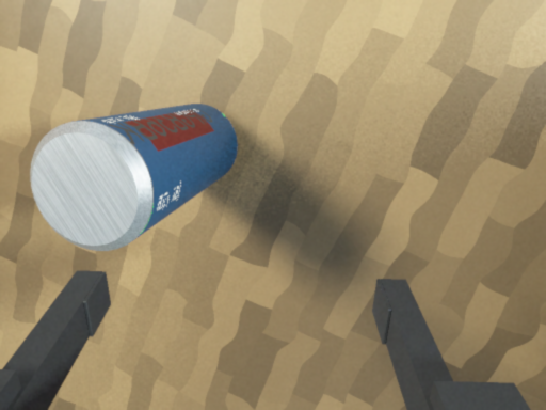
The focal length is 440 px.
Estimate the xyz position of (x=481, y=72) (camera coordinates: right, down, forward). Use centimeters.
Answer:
(12.1, -7.7, 25.2)

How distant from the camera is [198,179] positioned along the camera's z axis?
0.221 m

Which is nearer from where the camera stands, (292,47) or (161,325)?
(292,47)

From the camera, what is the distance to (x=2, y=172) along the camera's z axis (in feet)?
1.087

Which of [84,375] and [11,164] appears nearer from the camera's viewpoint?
[11,164]

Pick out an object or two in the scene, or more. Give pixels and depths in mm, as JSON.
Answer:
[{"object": "can", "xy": [128, 171], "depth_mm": 163}]

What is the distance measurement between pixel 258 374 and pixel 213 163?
0.603 ft

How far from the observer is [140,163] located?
0.165 m

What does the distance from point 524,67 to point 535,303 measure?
0.489 feet

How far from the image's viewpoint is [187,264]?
12.72 inches

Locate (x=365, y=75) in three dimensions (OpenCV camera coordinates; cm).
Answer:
(5.6, -7.9, 26.4)

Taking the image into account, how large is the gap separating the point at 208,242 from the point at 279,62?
5.29 inches

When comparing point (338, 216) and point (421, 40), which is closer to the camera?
point (421, 40)

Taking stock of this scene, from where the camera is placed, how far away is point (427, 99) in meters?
0.261

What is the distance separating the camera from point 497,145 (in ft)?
0.857

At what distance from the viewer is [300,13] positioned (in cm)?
26.1

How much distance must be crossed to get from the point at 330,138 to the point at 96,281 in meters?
0.178

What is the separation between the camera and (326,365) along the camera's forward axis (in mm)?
325
